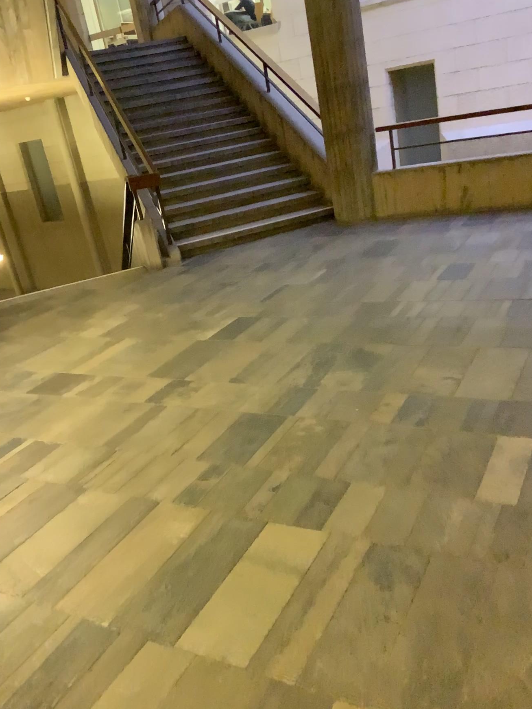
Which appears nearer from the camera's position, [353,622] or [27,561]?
[353,622]

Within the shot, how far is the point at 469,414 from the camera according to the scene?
9.35 ft

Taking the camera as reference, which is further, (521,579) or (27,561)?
(27,561)

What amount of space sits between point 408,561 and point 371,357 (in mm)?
1712

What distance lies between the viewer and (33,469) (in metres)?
3.12

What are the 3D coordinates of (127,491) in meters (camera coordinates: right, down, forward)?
(-0.59, 0.58, 2.77)

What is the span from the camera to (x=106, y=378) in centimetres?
408

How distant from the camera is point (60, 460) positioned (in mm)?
3145

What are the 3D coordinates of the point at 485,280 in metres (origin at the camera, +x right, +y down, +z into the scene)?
(1.52, -0.51, 4.49)

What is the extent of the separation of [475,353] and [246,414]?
126cm

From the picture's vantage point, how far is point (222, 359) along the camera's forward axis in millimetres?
4012

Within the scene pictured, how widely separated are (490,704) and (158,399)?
2418 mm

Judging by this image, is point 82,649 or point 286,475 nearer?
point 82,649

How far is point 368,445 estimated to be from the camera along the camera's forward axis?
109 inches

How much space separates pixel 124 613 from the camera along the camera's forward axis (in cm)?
209

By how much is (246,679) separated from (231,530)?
67cm

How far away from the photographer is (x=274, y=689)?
1717 mm

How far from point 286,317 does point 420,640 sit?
118 inches

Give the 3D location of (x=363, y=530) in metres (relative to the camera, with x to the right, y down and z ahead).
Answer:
(0.33, 0.61, 2.24)

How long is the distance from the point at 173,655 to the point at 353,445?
1.21m

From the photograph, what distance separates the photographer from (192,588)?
213cm
